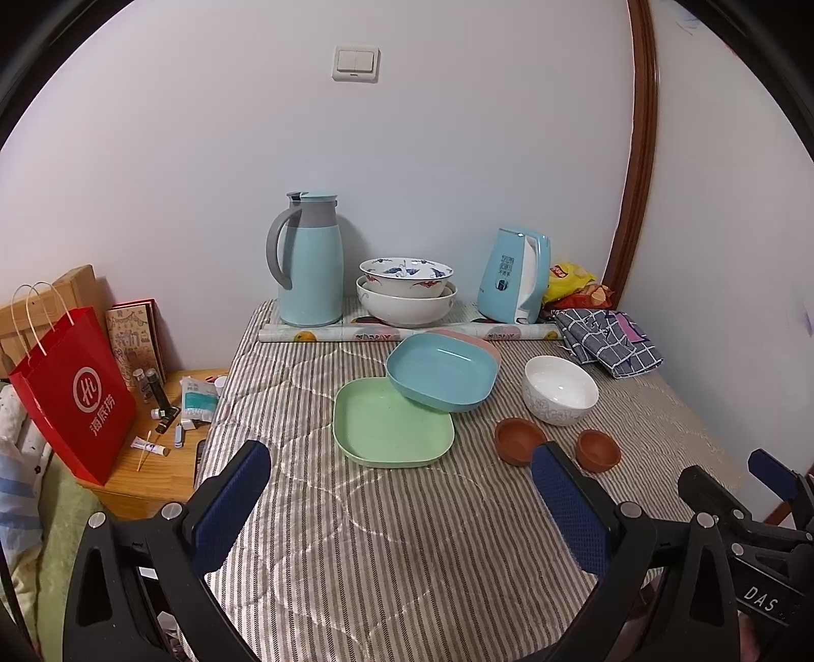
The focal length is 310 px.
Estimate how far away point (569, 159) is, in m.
0.60
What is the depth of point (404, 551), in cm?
25.7
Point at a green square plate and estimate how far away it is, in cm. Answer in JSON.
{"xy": [392, 430], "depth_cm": 38.2}
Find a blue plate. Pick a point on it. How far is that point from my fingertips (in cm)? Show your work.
Where the fingertips would meet: at (401, 435), depth ≈ 13.1 cm
Blue plate: at (441, 371), depth ≈ 44.0 cm
Forward = object depth − fingertip depth = 44.0 − 13.1 = 30.9 cm
Right of the fingertips ≈ 5.6 cm
Down from the fingertips ≈ -0.9 cm
Total distance = √(forward² + right² + down²) = √(30.9² + 5.6² + (-0.9)²) = 31.4 cm
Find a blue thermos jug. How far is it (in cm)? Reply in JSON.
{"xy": [311, 259], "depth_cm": 50.1}
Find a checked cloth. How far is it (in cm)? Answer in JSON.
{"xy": [606, 341], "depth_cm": 57.0}
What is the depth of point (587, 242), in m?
0.74
